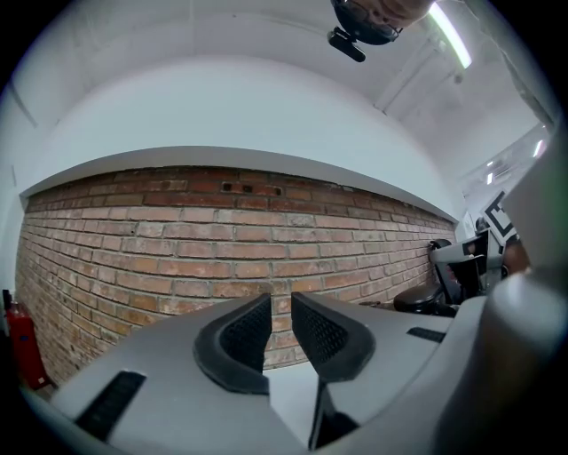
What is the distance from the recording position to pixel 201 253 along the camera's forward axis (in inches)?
14.70

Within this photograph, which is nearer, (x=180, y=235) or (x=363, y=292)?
(x=180, y=235)

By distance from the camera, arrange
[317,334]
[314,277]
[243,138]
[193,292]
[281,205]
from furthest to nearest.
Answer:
[281,205], [314,277], [243,138], [193,292], [317,334]

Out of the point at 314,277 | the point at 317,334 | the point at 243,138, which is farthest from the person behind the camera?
the point at 314,277

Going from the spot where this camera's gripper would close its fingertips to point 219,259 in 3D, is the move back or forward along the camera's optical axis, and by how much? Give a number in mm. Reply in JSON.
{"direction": "forward", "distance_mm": 275}

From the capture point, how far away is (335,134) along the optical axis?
0.502 metres

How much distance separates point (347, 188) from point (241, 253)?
0.567 metres

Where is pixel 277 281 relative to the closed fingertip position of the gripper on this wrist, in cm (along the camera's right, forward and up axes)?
(-1.6, 29.2, -11.7)

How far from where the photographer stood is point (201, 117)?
36.1 cm

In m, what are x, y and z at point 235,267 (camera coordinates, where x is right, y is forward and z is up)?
(-0.134, 0.386, -0.122)

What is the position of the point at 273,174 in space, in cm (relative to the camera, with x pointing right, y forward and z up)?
(-2.5, 52.7, 21.4)

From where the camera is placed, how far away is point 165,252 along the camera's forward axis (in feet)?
1.123

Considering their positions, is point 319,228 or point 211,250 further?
point 319,228

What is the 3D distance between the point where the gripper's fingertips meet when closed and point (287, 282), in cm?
32.3

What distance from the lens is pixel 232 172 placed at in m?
0.486

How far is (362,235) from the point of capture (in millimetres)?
546

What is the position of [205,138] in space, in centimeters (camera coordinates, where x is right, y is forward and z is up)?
(-23.0, 33.8, 27.4)

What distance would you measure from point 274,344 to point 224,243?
35.3cm

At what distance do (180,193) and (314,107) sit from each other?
0.759 m

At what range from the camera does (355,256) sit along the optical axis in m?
0.501

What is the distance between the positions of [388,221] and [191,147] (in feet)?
3.099

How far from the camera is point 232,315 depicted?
67 mm

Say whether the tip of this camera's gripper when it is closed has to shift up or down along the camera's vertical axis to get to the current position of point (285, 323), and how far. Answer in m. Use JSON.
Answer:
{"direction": "down", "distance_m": 0.247}

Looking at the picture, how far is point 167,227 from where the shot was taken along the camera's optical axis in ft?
1.202

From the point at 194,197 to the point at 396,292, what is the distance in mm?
981

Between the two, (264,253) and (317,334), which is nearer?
(317,334)

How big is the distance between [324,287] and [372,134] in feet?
2.978
